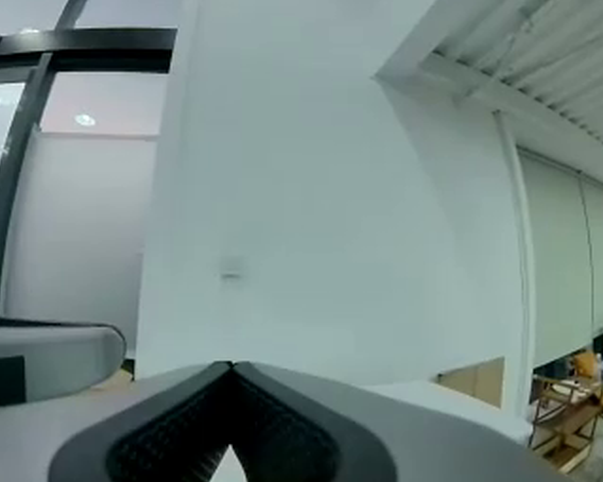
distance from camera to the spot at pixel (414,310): 1.4 m
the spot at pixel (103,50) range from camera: 1.3 m
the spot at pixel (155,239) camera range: 1.0 m
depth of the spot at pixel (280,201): 1.2 m
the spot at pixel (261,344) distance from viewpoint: 1.1 m
